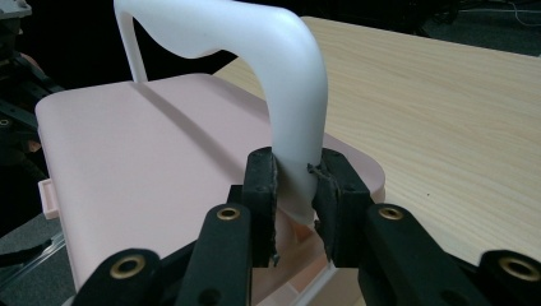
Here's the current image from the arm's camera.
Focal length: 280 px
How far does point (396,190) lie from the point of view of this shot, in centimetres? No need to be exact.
31 cm.
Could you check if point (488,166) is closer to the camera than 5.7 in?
No.
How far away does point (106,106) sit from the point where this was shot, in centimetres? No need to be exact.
20 cm.
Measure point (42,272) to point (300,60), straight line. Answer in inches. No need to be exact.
58 in.
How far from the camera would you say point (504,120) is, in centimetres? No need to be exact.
33 cm.
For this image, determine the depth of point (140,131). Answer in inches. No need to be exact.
7 in.
